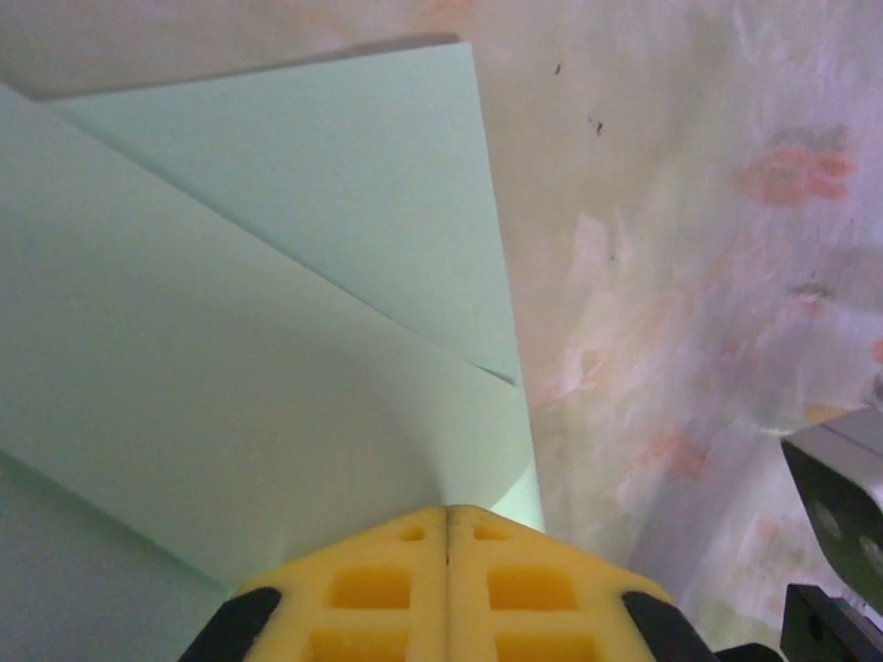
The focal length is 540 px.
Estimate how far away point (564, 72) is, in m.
0.099
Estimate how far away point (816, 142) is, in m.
0.208
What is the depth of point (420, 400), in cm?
8.7
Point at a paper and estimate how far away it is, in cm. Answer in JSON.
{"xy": [200, 386], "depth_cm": 6.3}
